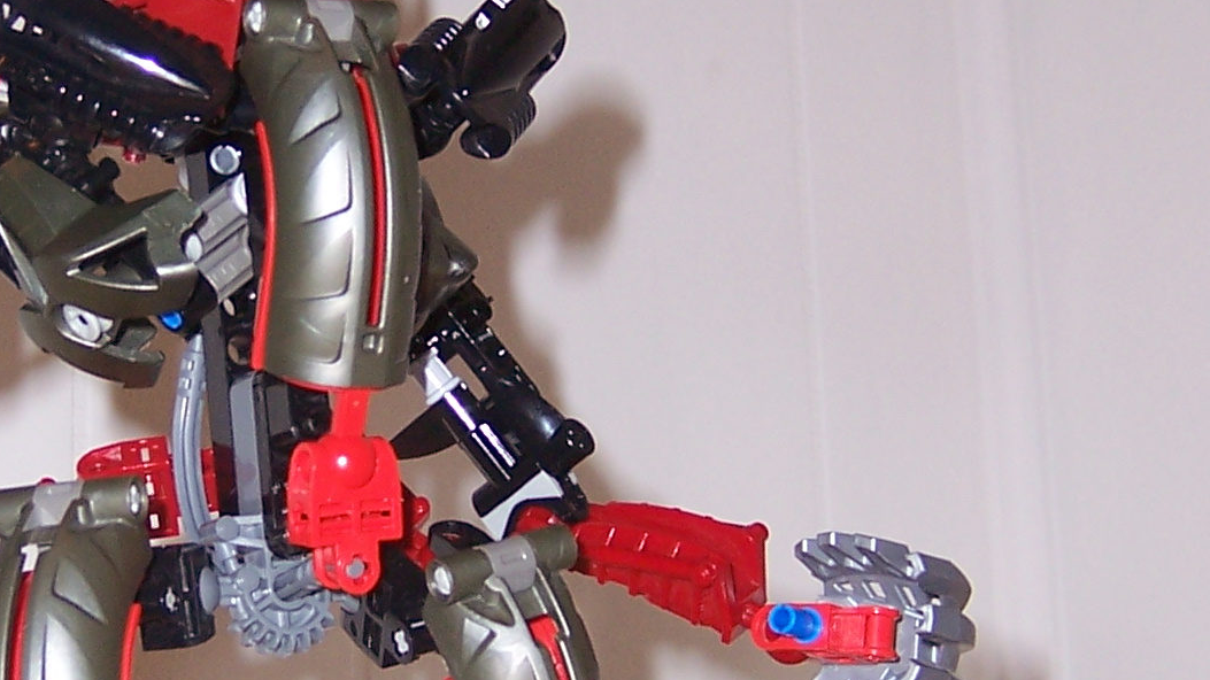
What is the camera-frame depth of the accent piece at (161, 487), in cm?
48.6
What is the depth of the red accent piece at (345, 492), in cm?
46.9
